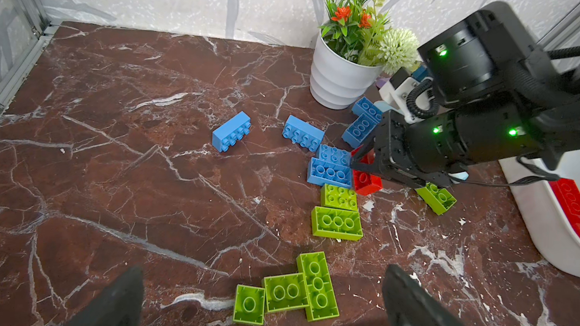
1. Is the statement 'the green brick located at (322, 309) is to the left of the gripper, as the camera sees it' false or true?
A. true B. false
B
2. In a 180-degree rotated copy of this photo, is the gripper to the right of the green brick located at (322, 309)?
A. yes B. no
A
